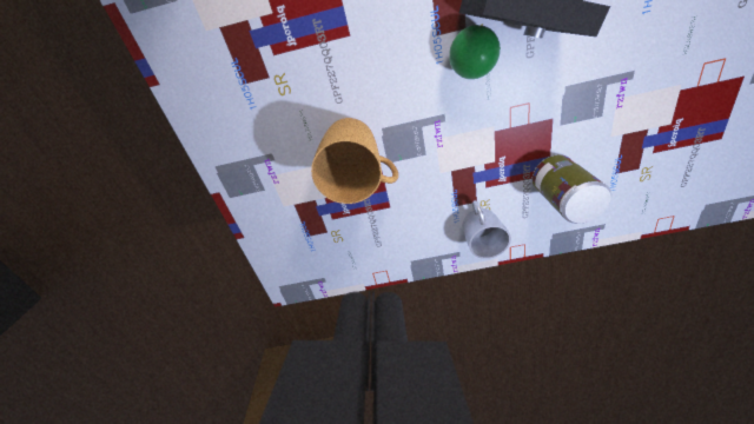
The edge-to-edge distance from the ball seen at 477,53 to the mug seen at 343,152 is 5.7 inches.
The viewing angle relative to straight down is 32 degrees.
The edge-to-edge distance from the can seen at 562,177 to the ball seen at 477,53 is 7.8 inches.
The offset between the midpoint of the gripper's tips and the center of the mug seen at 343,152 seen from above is 2.7 inches.
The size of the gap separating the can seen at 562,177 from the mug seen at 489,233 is 3.1 inches.
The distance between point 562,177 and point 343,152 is 13.8 inches.
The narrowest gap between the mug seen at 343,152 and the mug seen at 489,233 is 6.2 inches.
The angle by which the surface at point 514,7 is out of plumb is 90 degrees.
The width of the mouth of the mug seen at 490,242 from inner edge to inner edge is 2.7 inches.
